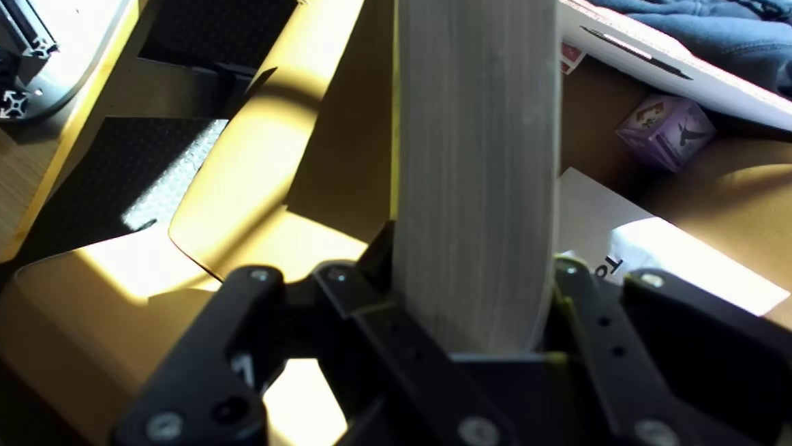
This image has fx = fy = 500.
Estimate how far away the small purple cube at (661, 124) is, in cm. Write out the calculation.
Real span ≈ 8.2 cm
Opposite edges: (641, 104), (692, 155)
Span in the image = √((692 − 641)² + (155 − 104)²) = 72 px
Distance = focal length × real span / span in the image = 500 × 8.2 / 72 = 56.9 cm
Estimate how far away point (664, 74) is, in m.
0.45
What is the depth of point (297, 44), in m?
0.68
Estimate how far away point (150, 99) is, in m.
0.60
